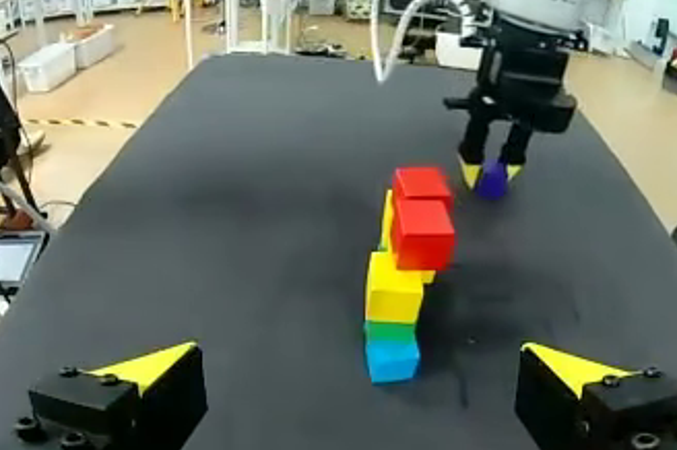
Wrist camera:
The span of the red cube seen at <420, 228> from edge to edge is 3.3 cm.
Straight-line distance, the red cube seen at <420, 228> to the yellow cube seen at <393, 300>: 4.6 cm.
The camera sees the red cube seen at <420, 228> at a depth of 23.9 cm.
